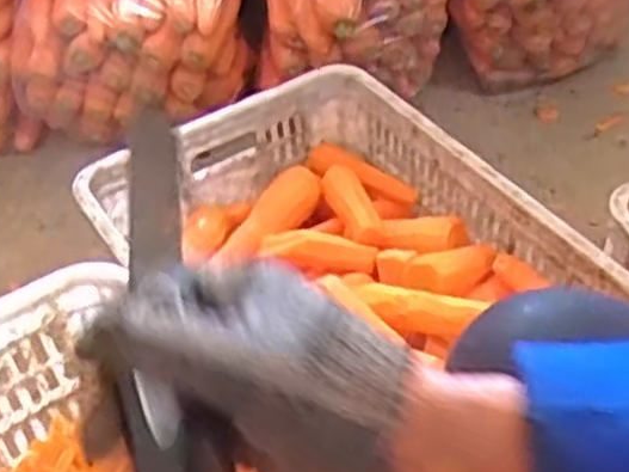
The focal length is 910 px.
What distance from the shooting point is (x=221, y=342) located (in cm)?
32.6

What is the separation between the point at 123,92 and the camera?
53.06 inches

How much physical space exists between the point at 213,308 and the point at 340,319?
0.048m

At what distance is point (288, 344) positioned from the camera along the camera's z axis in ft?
1.070

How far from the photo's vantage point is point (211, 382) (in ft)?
1.062

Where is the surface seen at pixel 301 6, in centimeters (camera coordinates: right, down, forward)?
(-1.9, -32.7, 129.9)

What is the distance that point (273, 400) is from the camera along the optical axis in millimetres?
321

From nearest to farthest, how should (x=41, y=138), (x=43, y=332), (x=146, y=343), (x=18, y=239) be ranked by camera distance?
(x=146, y=343) → (x=43, y=332) → (x=18, y=239) → (x=41, y=138)

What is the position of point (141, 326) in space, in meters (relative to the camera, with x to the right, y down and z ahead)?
(-0.062, 0.033, 0.328)

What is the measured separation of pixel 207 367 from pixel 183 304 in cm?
3.2

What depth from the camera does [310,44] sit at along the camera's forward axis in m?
1.305

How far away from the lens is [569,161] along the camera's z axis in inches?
52.80

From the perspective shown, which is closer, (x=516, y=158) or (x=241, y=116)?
(x=241, y=116)

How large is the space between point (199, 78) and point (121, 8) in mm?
168

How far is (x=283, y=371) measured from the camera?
0.320 metres

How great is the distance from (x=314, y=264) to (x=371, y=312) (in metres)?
0.130

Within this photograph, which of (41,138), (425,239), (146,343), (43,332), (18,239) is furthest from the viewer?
(41,138)

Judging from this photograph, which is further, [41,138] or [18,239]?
[41,138]

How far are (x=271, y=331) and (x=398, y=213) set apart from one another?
2.336 feet

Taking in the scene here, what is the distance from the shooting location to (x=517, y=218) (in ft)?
2.880

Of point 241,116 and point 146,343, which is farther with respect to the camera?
point 241,116

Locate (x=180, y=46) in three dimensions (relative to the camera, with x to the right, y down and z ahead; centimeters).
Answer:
(-19.1, -27.2, 130.3)

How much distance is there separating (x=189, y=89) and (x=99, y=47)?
14.0cm
